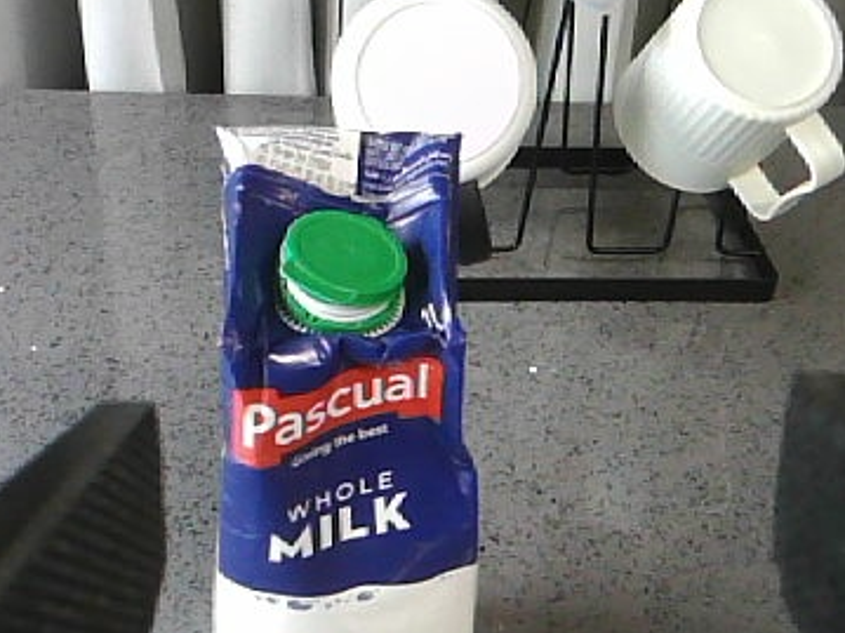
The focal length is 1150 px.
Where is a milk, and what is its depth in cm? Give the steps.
Pixel: (347, 469)
Edges: (223, 453), (468, 456)
Size in the image = √((468 - 223)² + (456 - 453)²) = 245 px
Actual size ≈ 6.0 cm
Distance from the camera = focal length × actual size / size in the image = 1150 × 6.0 / 245 = 28.2 cm
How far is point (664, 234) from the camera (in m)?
0.62
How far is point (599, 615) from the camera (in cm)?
42.0
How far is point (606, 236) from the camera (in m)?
0.61
